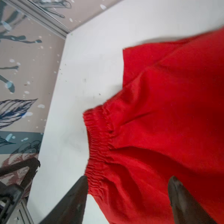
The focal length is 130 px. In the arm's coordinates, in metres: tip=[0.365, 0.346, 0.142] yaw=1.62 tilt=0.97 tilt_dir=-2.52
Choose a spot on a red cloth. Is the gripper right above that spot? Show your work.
Red cloth: pixel (211, 116)
Where the gripper would land: (171, 168)
Offset right in the picture ≈ 0.055 m
Offset up in the picture ≈ 0.059 m
Picture right, in the arm's axes = (cos(yaw), sin(yaw)) = (cos(1.62), sin(1.62)) = (-0.049, 0.999)
Picture up, in the arm's axes = (-sin(yaw), cos(yaw)) = (-0.999, -0.049)
Move = offset right * picture right + offset up * picture up = 0.055 * (-0.049, 0.999) + 0.059 * (-0.999, -0.049) = (-0.062, 0.052) m
Target = tip + move = (0.365, 0.346) + (-0.062, 0.052) = (0.303, 0.398) m
Distance to move = sqrt((-0.062)^2 + 0.052^2) = 0.081 m
Lined up (within 0.02 m)? 0.081 >= 0.02, so no
